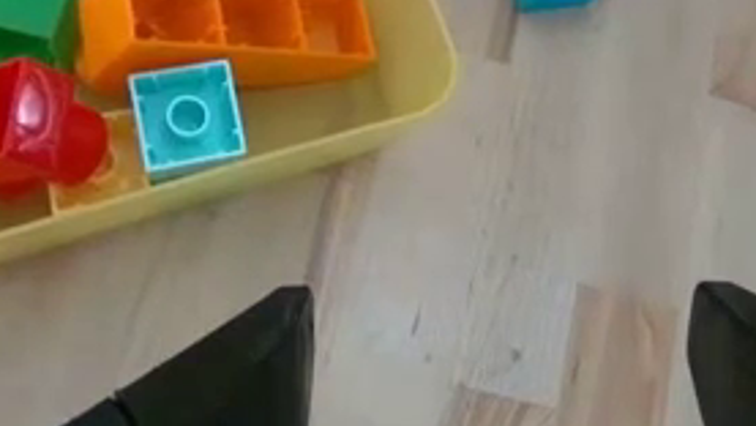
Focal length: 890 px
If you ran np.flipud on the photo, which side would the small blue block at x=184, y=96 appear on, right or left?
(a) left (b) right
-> (a) left
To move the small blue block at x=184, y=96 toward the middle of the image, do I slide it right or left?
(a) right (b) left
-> (a) right
